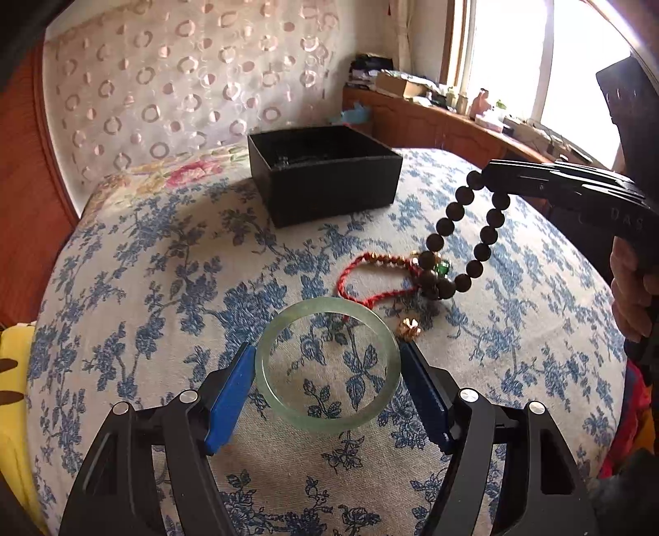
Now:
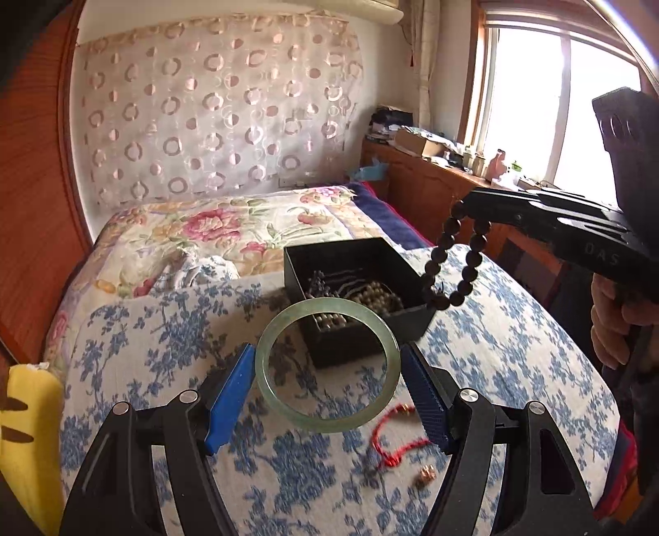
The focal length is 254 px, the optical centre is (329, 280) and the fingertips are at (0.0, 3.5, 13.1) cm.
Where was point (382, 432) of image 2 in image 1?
[348, 281]
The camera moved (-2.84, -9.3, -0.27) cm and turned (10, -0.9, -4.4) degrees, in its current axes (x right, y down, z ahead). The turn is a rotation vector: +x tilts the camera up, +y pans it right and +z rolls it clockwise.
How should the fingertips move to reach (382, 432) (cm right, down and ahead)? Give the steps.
Same point in image 1: (348, 281)
Lens distortion: too large to triangulate
Depth: about 18.0 cm
Right of the camera: about 4.4 cm
Down from the camera: about 12.6 cm
Offset = (right, down, depth) - fingertips = (4.4, 12.6, 18.0) - (0.0, 3.5, 13.1) = (4.4, 9.1, 4.9) cm
Would the fingertips close on that exact spot? no
